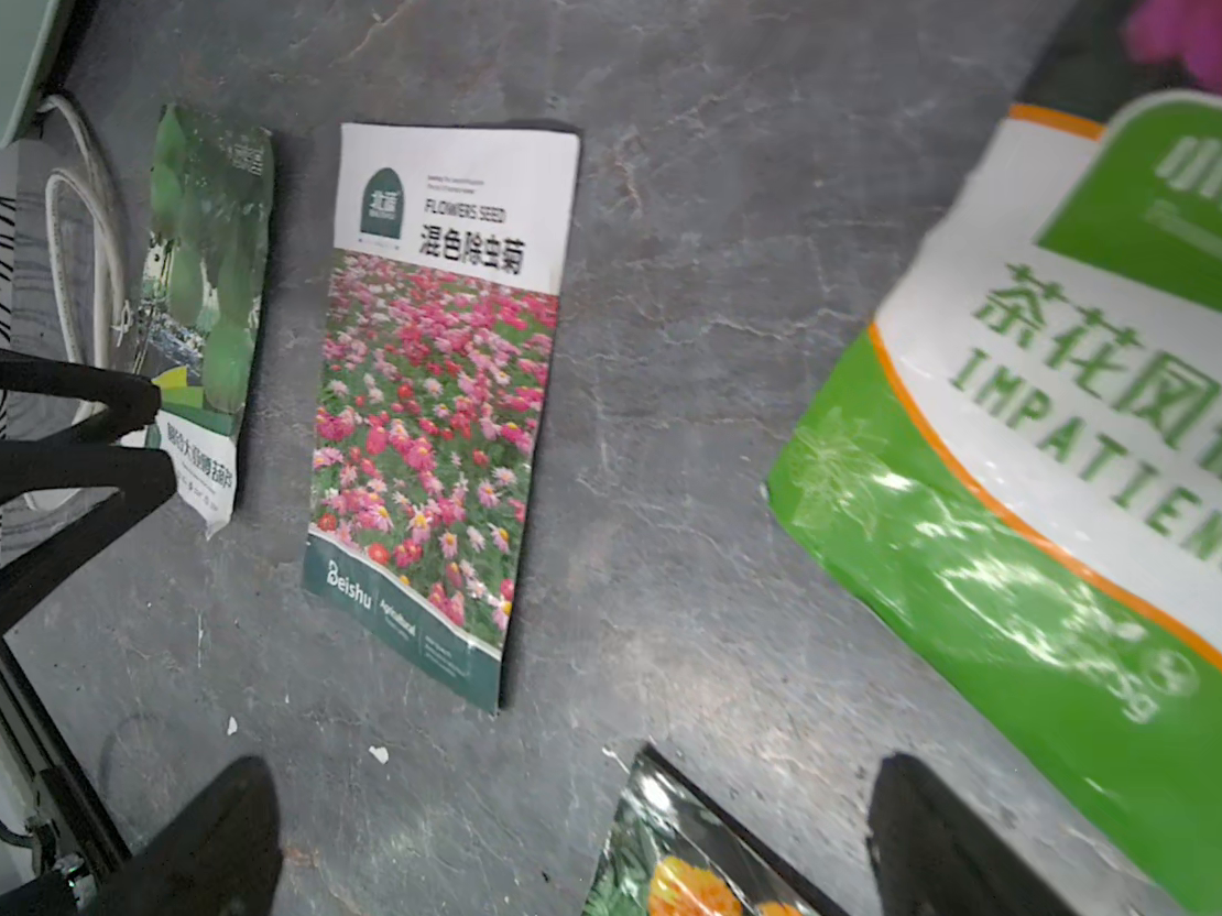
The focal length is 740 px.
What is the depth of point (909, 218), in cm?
15.9
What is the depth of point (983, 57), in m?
0.15
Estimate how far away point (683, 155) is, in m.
0.19
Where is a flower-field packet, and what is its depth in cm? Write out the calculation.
Pixel: (449, 199)
Endpoints: (411, 659), (461, 130)
Size in the image = sqrt((461 - 411)**2 + (659 - 130)**2) = 531 px
Actual size ~ 16.9 cm
Depth = focal length * actual size / size in the image = 740 * 16.9 / 531 = 23.6 cm
